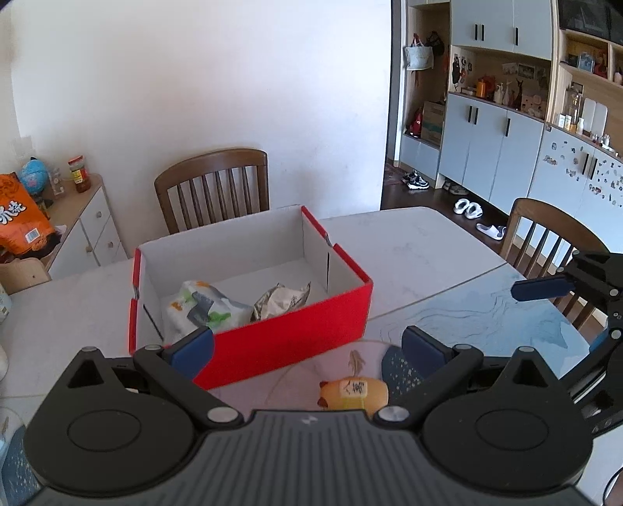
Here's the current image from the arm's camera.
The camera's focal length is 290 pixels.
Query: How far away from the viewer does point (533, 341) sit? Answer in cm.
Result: Around 35.6 cm.
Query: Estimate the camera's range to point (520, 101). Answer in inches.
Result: Around 62.8 in.
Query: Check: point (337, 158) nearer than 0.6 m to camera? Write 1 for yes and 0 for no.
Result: 0
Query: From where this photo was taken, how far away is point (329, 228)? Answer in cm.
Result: Around 62.2 cm.
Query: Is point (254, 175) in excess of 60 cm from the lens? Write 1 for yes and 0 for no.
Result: 1
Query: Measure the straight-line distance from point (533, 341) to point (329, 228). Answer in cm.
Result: Around 46.3 cm.
